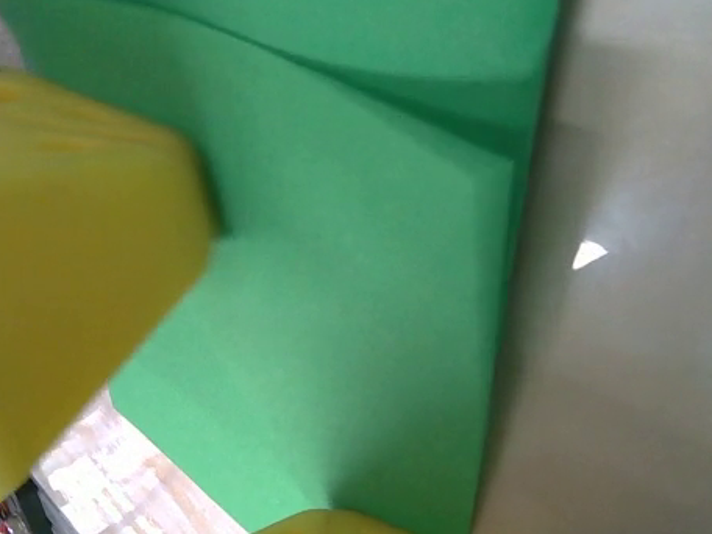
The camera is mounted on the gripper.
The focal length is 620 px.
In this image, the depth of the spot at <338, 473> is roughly 8.5 cm.
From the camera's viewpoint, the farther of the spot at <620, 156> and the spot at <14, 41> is the spot at <14, 41>.
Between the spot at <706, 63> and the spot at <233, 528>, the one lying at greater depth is the spot at <233, 528>.
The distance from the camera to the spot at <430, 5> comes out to 5.0 cm.
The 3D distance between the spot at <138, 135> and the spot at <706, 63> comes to 5.8 cm.
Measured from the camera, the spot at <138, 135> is 7.2 cm away.
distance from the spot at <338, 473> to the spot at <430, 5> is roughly 6.1 cm
